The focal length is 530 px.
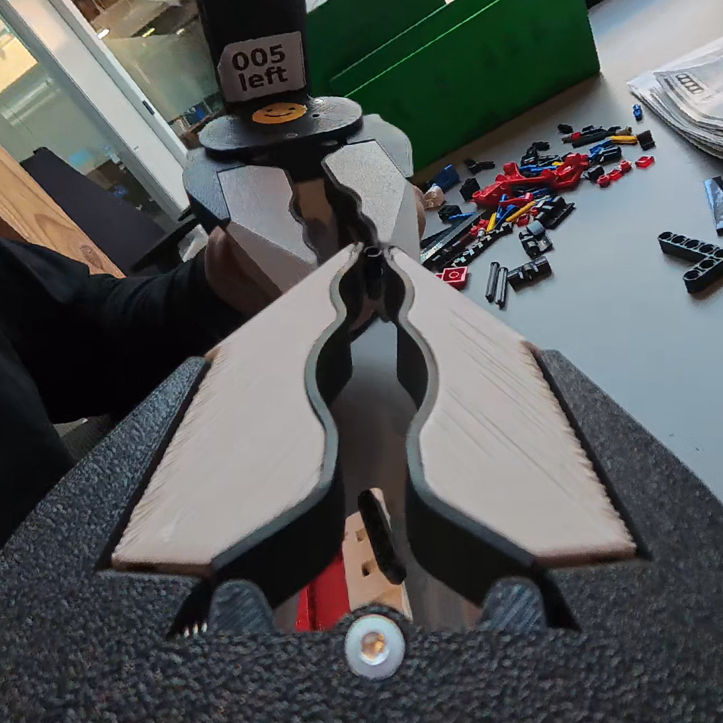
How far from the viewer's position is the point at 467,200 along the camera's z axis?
1.365 feet

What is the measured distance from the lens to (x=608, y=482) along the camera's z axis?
74mm

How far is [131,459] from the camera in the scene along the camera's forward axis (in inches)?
3.11

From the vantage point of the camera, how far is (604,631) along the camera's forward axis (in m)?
0.059

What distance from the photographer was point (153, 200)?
4562 mm

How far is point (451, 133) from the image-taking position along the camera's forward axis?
0.505 metres

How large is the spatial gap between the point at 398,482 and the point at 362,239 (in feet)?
0.389

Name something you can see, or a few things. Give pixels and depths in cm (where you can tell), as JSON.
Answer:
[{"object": "black pin", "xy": [372, 267], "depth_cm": 13.9}, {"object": "assembly", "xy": [363, 557]}, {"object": "green bin", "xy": [466, 76], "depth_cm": 46.4}]

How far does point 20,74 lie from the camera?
12.772ft

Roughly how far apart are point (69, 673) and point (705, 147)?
35.0 centimetres

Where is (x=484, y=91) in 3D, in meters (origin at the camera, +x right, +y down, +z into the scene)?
(0.117, -0.258, 0.474)

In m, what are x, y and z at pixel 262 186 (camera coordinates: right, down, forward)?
(-0.037, -0.067, 0.195)

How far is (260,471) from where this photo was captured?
7.6 centimetres

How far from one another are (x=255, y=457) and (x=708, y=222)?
26.5cm
